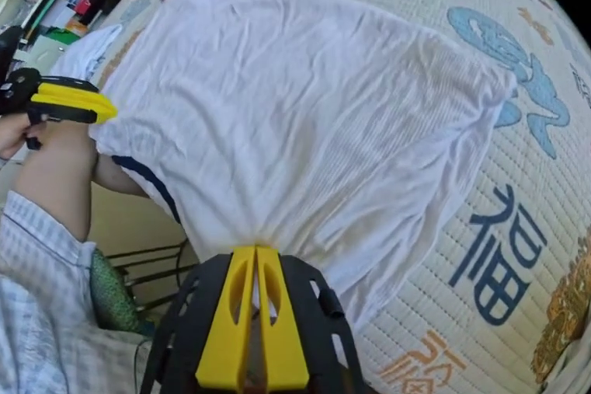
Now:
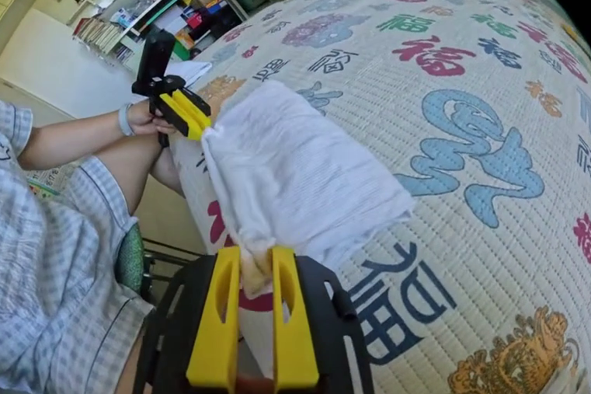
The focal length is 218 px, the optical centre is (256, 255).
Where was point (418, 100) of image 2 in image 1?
[443, 16]
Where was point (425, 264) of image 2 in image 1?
[522, 207]
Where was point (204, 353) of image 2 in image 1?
moved
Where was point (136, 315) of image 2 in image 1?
hidden
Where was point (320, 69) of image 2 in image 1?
out of view
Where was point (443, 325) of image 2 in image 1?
[541, 264]
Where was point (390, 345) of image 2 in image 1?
[508, 301]
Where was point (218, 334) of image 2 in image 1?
moved
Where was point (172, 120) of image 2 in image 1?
moved
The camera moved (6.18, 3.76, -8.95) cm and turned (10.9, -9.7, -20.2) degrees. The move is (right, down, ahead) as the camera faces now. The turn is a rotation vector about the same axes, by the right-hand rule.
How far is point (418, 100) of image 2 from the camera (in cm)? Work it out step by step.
Same point in image 1: (443, 16)
Lens distortion: too large to triangulate
Depth ≈ 15.4 cm
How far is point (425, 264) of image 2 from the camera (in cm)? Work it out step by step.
Same point in image 1: (522, 207)
Lens distortion: too large to triangulate
Depth ≈ 13.1 cm
